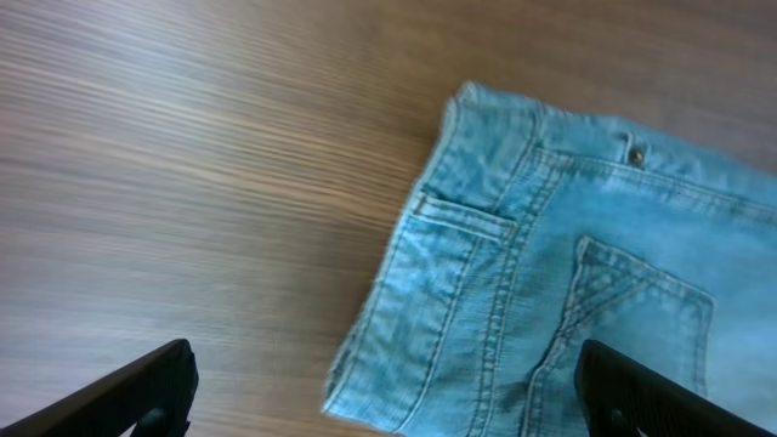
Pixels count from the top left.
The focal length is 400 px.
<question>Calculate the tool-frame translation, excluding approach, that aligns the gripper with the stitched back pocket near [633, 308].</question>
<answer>The sideways and vertical offset from the gripper's axis to the stitched back pocket near [633, 308] is 14.4 centimetres right and 7.6 centimetres down.</answer>
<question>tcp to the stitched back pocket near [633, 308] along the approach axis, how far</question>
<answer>11.3 centimetres.</answer>
